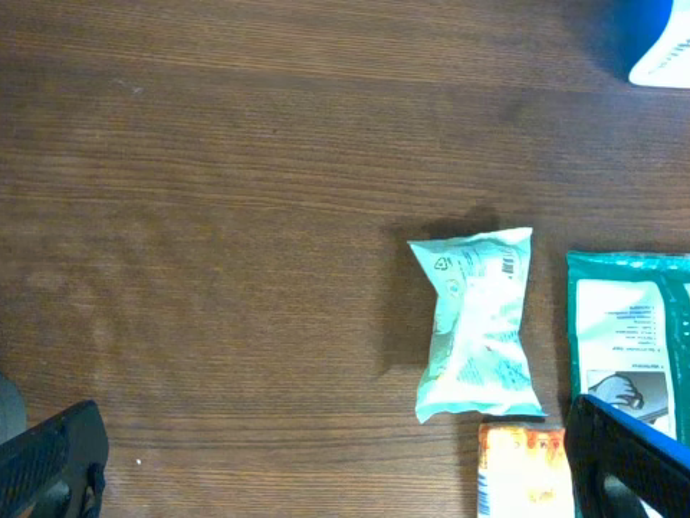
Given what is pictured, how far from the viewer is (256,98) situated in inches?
13.46

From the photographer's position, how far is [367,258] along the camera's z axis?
0.331 m

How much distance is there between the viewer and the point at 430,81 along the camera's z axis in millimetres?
355

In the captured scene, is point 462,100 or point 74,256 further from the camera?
point 462,100

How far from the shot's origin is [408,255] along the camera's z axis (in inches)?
13.14

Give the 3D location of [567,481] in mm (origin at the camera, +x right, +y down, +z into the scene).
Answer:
(139, 139, 291)

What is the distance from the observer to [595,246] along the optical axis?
1.134 ft

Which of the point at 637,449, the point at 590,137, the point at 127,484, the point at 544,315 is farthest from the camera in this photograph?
the point at 590,137

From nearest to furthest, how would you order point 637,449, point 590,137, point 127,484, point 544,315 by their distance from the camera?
point 637,449 → point 127,484 → point 544,315 → point 590,137

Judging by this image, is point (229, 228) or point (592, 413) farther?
point (229, 228)

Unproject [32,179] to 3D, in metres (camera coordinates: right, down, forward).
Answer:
(-0.219, -0.056, 0.321)

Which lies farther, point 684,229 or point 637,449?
point 684,229

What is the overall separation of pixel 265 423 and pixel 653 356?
26.7 cm

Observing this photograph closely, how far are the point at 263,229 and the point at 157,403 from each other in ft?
0.447

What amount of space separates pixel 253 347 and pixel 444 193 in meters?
0.175

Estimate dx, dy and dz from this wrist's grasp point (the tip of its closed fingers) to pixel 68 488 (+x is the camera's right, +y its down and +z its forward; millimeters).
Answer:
(-48, 7, -13)

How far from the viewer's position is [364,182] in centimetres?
33.9

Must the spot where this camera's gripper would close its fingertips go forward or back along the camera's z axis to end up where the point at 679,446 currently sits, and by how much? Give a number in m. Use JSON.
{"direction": "back", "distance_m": 0.023}

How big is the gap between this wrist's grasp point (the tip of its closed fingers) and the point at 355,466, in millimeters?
239

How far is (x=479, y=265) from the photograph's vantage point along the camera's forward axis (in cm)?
29.6

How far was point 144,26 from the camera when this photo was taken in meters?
0.344

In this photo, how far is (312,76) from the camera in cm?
34.8

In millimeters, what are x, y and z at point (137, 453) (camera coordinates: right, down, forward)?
(-136, 127, 301)

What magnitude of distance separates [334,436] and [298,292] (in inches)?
3.92

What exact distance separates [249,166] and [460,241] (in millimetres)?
157

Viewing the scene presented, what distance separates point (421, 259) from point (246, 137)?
0.153 metres

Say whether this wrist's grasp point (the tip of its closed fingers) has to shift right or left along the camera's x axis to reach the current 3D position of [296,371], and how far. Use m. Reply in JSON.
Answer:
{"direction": "left", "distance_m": 0.030}
